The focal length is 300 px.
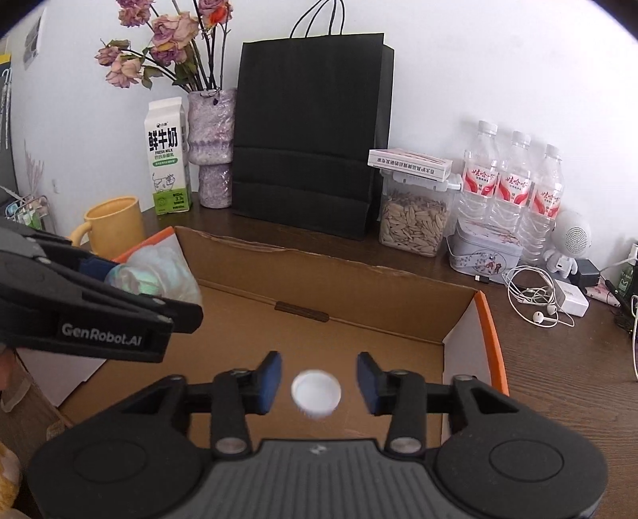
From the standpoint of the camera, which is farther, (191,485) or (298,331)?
(298,331)

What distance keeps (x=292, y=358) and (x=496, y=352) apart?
165 mm

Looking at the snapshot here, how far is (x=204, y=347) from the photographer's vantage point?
256mm

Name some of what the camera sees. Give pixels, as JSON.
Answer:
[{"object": "round white bottle cap", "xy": [316, 393]}]

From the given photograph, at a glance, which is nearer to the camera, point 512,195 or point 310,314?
point 310,314

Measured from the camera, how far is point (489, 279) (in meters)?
0.384

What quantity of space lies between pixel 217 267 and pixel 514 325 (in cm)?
35.9

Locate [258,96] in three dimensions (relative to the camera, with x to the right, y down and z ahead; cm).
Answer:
(-10.0, -31.5, 40.7)

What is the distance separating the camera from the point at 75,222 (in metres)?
1.060

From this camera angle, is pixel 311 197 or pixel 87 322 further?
pixel 311 197

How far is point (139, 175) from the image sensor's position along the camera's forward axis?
73.7 cm

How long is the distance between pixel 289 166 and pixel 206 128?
18.0cm

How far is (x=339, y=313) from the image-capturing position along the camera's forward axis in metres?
0.292

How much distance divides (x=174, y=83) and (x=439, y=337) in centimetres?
60.1

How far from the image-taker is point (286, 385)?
23.0 cm

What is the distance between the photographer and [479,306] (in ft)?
0.718

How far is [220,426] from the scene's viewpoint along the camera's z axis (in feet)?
0.207

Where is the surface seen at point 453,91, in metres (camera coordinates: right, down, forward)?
(0.223, -0.328, 0.377)
